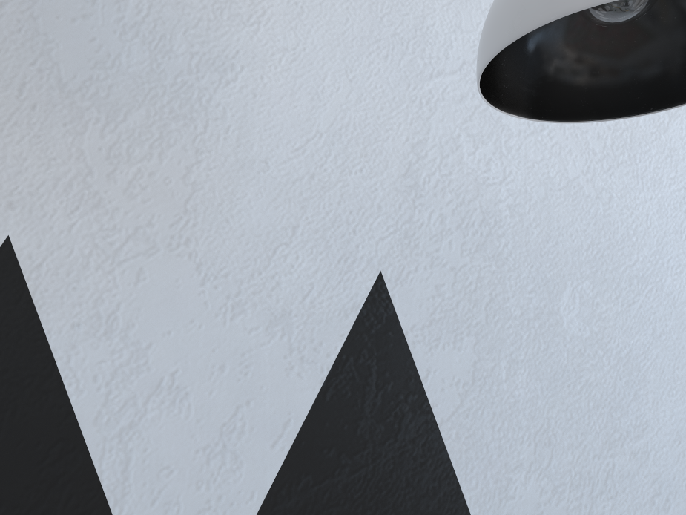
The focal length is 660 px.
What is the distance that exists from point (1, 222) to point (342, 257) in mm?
287

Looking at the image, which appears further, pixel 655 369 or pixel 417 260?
pixel 655 369

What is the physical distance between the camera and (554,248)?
27.3 inches

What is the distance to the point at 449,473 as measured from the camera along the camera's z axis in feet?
2.03

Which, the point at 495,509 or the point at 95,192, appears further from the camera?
the point at 495,509

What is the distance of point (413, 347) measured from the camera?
63 cm

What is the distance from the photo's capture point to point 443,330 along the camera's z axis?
2.10 ft

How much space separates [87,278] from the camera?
1.78 ft

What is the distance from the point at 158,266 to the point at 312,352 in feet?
0.51

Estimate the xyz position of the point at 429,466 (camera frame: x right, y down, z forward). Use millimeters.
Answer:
(80, 195, 614)

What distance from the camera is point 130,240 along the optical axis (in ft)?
1.83

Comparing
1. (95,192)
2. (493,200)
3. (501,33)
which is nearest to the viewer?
(501,33)

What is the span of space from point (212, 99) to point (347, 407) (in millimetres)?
304

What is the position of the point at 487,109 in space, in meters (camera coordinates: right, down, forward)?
(0.15, -0.16, 0.69)

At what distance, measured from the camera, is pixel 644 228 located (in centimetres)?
74

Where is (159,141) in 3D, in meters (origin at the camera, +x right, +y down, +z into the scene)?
(-0.16, -0.10, 0.58)

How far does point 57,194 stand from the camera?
0.54 meters

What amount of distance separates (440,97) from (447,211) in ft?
0.39

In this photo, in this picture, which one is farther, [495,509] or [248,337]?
[495,509]

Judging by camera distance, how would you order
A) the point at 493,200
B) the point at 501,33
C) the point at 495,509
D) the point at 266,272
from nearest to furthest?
the point at 501,33, the point at 266,272, the point at 495,509, the point at 493,200

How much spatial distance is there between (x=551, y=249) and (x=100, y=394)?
460mm

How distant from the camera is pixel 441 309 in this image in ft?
2.10

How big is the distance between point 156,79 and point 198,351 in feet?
0.79
